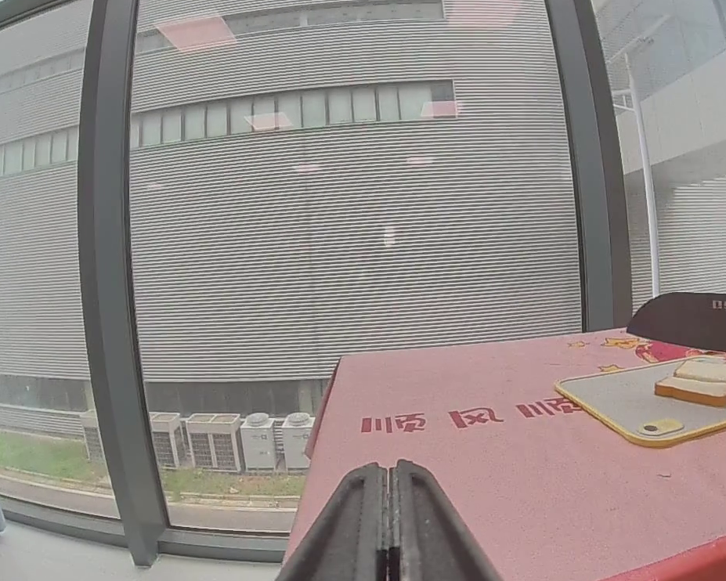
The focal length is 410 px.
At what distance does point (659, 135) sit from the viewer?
42.85 inches

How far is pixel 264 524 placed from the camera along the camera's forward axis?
4.097ft

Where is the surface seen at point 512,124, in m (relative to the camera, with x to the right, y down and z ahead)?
(0.447, -0.492, 1.126)

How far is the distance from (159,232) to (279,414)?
2.160 feet

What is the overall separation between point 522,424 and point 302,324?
34.31 inches

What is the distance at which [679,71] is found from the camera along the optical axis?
3.494ft

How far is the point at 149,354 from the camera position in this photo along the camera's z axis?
1204 mm

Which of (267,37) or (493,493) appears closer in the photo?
(493,493)

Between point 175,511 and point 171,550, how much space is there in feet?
0.442

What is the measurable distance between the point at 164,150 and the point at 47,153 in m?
0.444

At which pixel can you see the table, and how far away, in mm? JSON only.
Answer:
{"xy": [565, 477], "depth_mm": 278}

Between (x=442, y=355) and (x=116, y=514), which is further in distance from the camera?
(x=116, y=514)

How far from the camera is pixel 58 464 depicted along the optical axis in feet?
3.950

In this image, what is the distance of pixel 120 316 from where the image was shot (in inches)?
43.66

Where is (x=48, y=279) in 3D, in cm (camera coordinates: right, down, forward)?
(-102.9, -2.2, 115.3)

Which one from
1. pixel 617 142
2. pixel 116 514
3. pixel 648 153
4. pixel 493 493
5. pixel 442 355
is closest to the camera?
pixel 493 493

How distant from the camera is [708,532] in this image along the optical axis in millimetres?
177

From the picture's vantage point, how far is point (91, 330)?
1.017m
